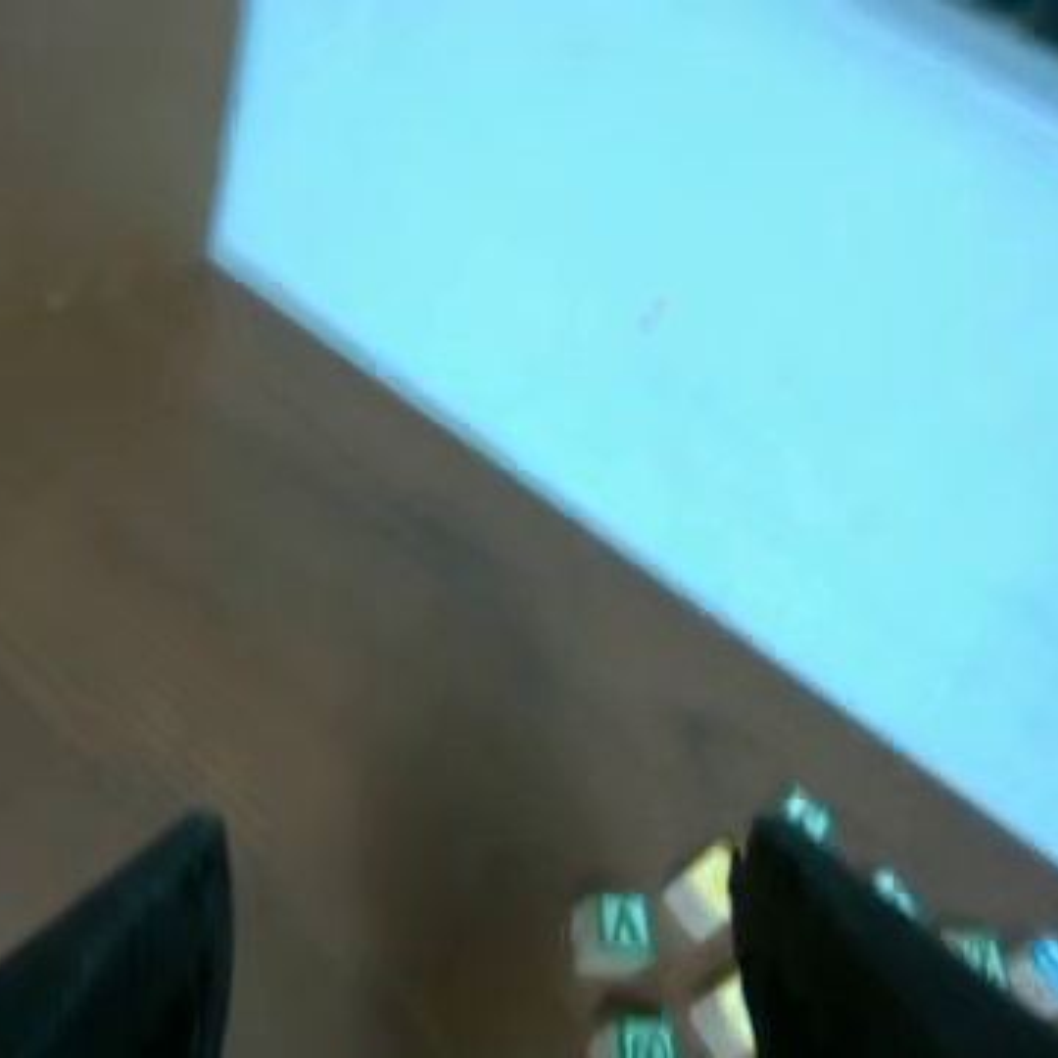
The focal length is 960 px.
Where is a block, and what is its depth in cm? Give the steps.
Pixel: (609, 927)
Edge pixels: (571, 937), (653, 937)
Size in the image = 653 - 571 = 82 px
Real size: about 4.0 cm
Distance = focal length * real size / size in the image = 960 * 4.0 / 82 = 46.8 cm
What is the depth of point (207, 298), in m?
0.727
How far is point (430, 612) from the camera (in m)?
0.597
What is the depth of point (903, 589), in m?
0.591
